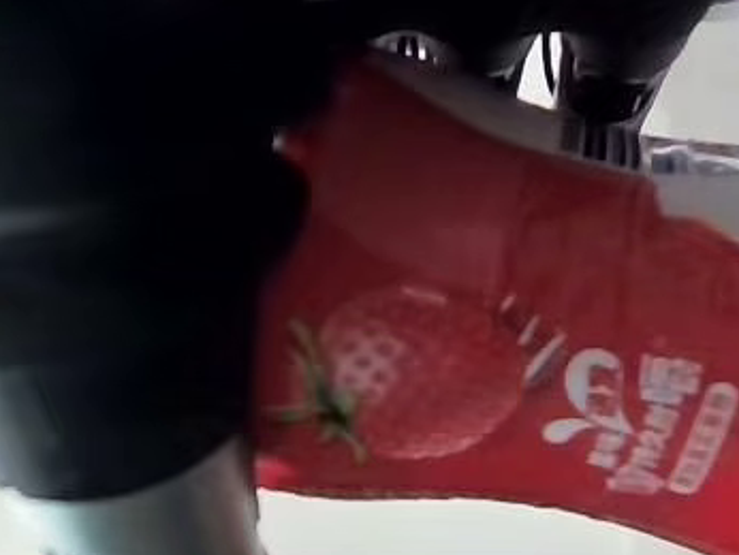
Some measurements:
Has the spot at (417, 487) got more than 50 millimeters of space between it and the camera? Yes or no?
yes
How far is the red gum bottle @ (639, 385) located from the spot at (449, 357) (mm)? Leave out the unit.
23
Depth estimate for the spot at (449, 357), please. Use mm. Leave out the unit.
75
